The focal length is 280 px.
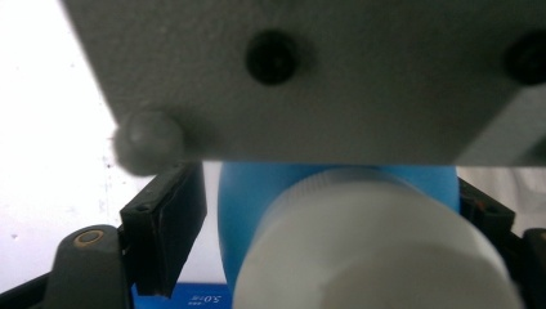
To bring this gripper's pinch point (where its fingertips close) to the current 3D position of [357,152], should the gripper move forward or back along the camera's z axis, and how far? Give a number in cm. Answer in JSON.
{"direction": "back", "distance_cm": 6.1}

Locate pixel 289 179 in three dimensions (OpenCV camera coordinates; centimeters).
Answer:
(0.4, 0.6, 7.3)

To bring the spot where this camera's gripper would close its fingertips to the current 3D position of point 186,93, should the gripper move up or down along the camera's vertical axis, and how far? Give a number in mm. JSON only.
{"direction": "up", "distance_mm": 20}

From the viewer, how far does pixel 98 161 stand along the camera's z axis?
0.31 metres

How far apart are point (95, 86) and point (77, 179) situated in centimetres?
10.8

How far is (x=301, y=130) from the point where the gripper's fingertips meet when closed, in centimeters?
6.6

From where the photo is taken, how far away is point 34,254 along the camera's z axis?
0.34 meters

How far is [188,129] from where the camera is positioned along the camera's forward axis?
0.05 metres

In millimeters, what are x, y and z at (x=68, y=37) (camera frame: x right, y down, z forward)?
(-215, -123, 291)

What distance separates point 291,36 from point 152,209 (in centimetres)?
5.8

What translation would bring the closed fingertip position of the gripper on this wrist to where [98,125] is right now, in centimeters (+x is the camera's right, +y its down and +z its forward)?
(-20.3, -4.0, 19.4)

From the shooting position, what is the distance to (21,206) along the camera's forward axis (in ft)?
1.06

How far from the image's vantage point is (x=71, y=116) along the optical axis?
30.5 cm

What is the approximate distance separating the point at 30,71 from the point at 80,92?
55 millimetres

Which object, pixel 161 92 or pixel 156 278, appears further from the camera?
pixel 156 278

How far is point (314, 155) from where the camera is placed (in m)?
0.05

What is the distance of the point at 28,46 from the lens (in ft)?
0.96

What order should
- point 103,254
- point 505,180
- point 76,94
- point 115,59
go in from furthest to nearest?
point 505,180 → point 76,94 → point 103,254 → point 115,59

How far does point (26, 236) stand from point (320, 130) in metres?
0.43

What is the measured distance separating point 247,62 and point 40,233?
0.41 metres

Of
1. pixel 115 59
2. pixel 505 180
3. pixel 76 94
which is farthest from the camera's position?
pixel 505 180

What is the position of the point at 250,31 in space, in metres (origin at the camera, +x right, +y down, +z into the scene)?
(-0.004, -0.022, 0.049)

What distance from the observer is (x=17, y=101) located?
0.30 meters

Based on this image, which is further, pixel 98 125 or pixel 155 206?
pixel 98 125

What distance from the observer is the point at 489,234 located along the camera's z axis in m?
0.07

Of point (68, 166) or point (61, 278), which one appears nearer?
point (61, 278)

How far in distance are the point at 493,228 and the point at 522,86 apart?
0.162 feet
